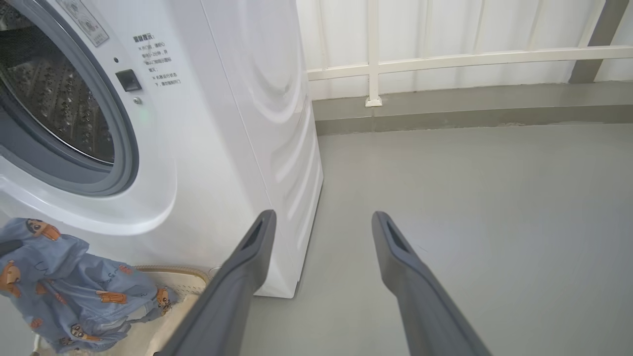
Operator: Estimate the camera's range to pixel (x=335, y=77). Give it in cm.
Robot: 107
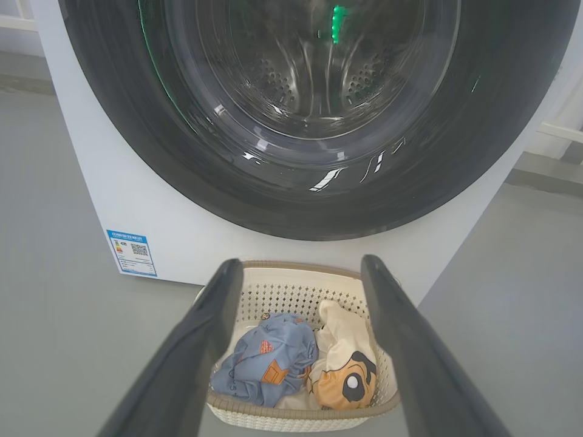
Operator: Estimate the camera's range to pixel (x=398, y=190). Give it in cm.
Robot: 37
